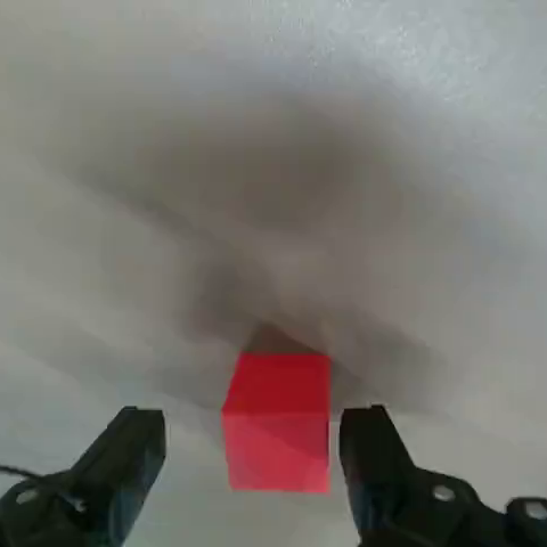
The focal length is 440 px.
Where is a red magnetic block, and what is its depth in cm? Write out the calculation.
Position in the image: (276, 410)
Edges: (275, 489), (276, 354)
Apparent size = √((276 - 275)² + (489 - 354)²) = 135 px
True size ≈ 4.6 cm
Depth = focal length × true size / apparent size = 440 × 4.6 / 135 = 15.0 cm
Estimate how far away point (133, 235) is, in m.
0.15
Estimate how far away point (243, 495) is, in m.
0.20
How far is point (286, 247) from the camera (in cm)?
15.0
